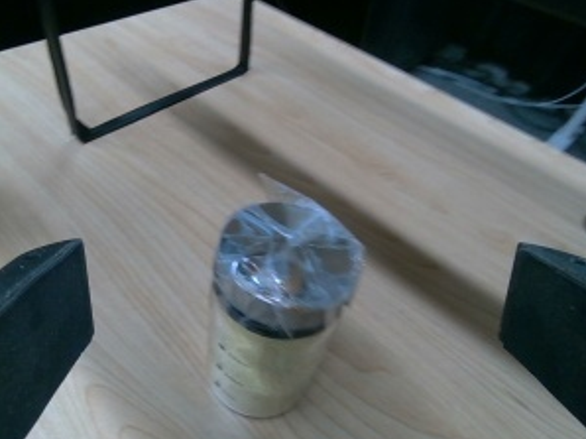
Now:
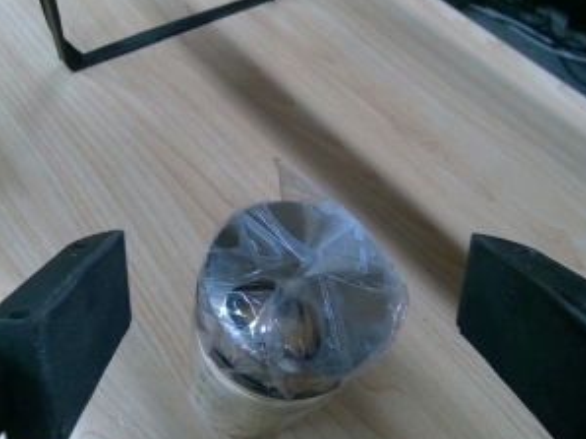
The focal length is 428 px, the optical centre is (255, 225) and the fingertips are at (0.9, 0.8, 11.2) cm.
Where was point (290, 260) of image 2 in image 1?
[278, 237]
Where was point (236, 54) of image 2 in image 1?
[218, 118]
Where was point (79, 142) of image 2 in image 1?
[94, 198]
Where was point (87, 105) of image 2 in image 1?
[98, 168]
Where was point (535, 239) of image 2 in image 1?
[485, 240]
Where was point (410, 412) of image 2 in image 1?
[397, 386]
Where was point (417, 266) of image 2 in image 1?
[387, 270]
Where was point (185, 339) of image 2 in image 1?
[201, 344]
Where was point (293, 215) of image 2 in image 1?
[278, 210]
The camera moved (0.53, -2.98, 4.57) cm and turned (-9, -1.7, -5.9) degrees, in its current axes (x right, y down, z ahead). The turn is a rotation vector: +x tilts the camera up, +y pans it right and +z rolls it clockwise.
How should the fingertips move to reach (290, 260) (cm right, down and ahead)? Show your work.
Same point in image 1: (278, 237)
Lens distortion: small
Corrected for the turn = (278, 237) rotated by (9, 1.7, 5.9) degrees = (293, 173)
Shift in y = 173 - 260 = -87 px
Pixels from centre = 173 - 225 = -52 px
Depth = (focal length * move down - pixels from centre * move ahead) / shift = (428 * (-2.98) - (-52) * 4.57) / (-87) = (-1275.44 - (-237.64)) / (-87) = -1037.8 / (-87) = 11.9 cm
Right of the camera = (x - centre x) * depth / focal length = (290 - 255) * 11.9 / 428 = 1.0 cm
Down from the camera = (y - centre y) * depth / focal length = (260 - 225) * 11.9 / 428 = 1.0 cm
From the fingertips = (right, down, depth) - fingertips = (1.0, 1.0, 11.9) - (0.9, 0.8, 11.2) = (0.1, 0.2, 0.7) cm
Between the fingers? maybe
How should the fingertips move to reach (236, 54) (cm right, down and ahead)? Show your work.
Same point in image 1: (218, 118)
Lens distortion: small
Corrected for the turn = (218, 118) rotated by (9, 1.7, 5.9) degrees = (244, 41)
Shift in y = 41 - 54 = -13 px
Pixels from centre = 41 - 225 = -184 px
Depth = (focal length * move down - pixels from centre * move ahead) / shift = (428 * (-2.98) - (-184) * 4.57) / (-13) = (-1275.44 - (-840.88)) / (-13) = -434.56 / (-13) = 33.4 cm
Right of the camera = (x - centre x) * depth / focal length = (236 - 255) * 33.4 / 428 = -1.5 cm
Down from the camera = (y - centre y) * depth / focal length = (54 - 225) * 33.4 / 428 = -13.3 cm
From the fingertips = (right, down, depth) - fingertips = (-1.5, -13.3, 33.4) - (0.9, 0.8, 11.2) = (-2.4, -14.1, 22.2) cm
Between the fingers? no
